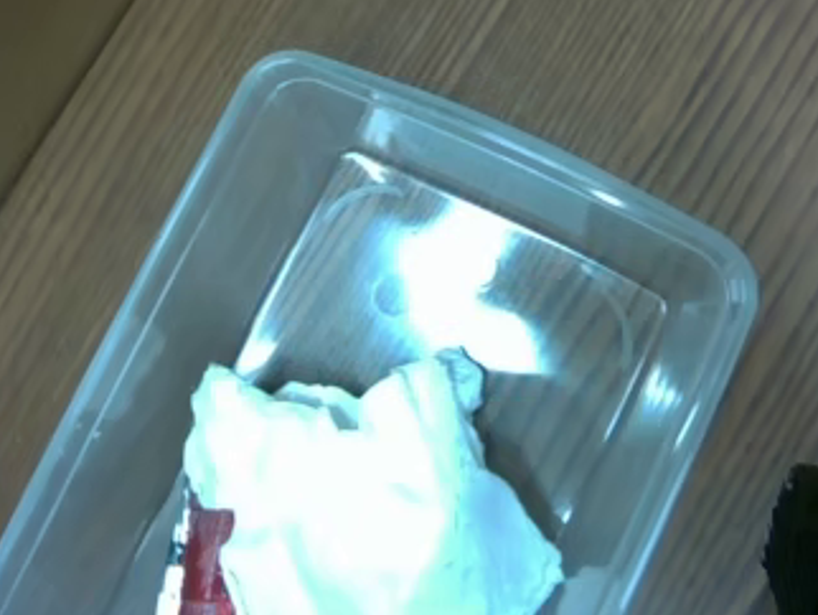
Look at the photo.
Input: Looking at this frame, how far are the fingertips from the white napkin near (387, 552) in cm? Reply in plain English.
Output: The white napkin near (387, 552) is located 24.0 cm from the end effector's fingertips.
